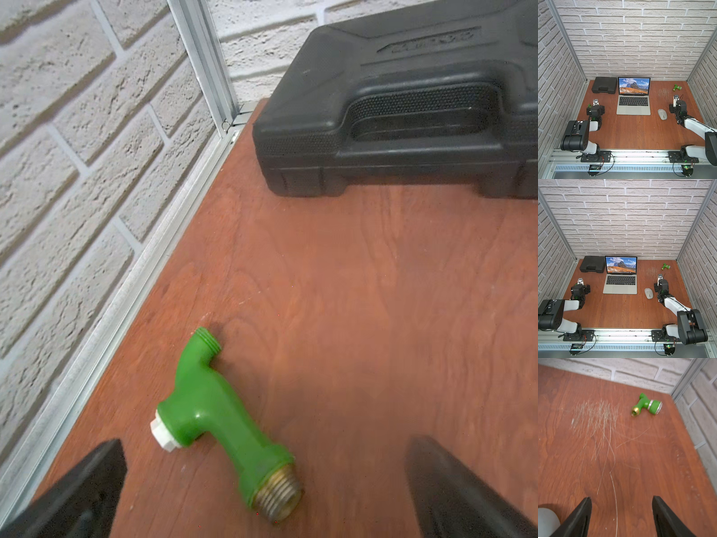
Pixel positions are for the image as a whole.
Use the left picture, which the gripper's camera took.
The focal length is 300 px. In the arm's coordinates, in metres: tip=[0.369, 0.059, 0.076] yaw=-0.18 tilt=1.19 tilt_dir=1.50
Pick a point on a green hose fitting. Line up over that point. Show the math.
Green hose fitting: at (216, 418)
Spot straight below the gripper: (306, 484)
Gap right in the image ≈ -0.044 m
Gap up in the image ≈ 0.028 m
Image right, in the arm's axes = (cos(yaw), sin(yaw)) = (cos(-0.18), sin(-0.18)) = (0.984, -0.179)
Image up, in the arm's axes = (-sin(yaw), cos(yaw)) = (0.179, 0.984)
Move = gap right × image right + gap up × image up = -0.044 × (0.984, -0.179) + 0.028 × (0.179, 0.984) = (-0.038, 0.035) m
Target = tip + move = (0.369, 0.059) + (-0.038, 0.035) = (0.331, 0.094) m
Length of the move = √((-0.038)² + 0.035²) = 0.052 m
Lined up before moving (within 0.02 m)? 0.052 ≥ 0.02, so no
